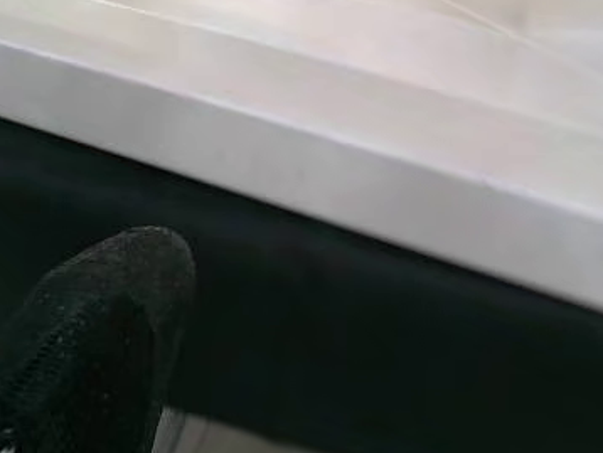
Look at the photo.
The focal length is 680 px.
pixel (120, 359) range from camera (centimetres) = 7.9
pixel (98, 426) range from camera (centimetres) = 7.6
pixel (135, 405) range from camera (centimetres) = 8.3
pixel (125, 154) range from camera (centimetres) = 24.6
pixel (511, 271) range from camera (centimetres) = 21.7
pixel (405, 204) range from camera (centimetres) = 21.8
